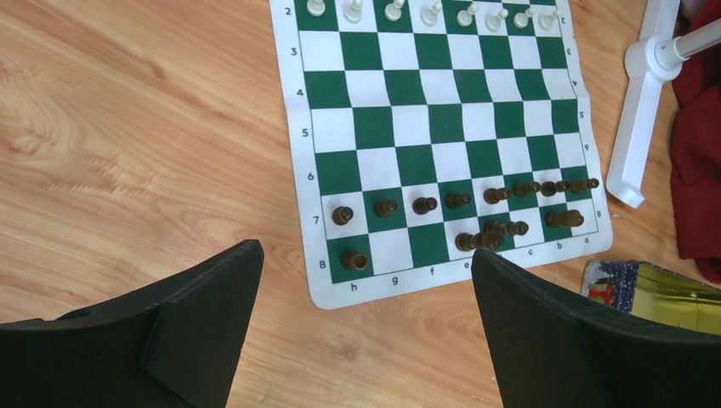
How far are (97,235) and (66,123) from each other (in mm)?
84

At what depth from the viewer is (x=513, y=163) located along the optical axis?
371 mm

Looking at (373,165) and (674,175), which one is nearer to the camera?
(373,165)

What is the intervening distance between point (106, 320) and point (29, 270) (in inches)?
10.09

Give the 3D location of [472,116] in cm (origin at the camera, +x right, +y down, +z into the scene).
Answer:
(10.4, -9.1, 36.1)

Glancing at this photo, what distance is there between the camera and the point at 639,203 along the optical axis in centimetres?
38.3

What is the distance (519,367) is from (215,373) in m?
0.087

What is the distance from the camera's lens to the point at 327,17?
0.328 metres

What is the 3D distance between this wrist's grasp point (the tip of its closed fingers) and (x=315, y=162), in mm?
177

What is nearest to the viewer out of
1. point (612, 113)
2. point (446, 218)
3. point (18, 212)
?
point (18, 212)

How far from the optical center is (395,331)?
318 mm

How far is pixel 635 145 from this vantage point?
1.310ft

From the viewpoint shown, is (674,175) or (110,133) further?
(674,175)

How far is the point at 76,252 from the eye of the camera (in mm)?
256

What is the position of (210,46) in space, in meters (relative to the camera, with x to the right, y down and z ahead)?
(-0.128, -0.132, 0.297)

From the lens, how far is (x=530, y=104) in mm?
383

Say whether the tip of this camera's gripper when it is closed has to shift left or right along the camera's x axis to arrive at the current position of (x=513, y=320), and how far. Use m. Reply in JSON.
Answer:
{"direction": "right", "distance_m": 0.043}

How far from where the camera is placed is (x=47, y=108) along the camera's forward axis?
10.22 inches

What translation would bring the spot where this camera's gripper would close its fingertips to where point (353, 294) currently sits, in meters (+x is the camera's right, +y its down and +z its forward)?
(-0.011, 0.054, 0.160)

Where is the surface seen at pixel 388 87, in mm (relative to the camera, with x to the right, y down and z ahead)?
(20, -111, 338)

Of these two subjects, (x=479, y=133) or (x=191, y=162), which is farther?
(x=479, y=133)

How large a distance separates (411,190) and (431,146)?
0.048 m

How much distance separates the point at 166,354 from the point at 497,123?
1.175 feet

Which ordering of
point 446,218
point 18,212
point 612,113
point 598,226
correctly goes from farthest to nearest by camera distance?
point 612,113 → point 598,226 → point 446,218 → point 18,212

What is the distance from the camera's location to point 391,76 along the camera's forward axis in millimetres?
340

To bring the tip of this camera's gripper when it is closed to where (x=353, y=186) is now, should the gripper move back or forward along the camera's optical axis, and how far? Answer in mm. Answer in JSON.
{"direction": "forward", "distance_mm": 170}

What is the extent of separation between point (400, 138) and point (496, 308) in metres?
0.237
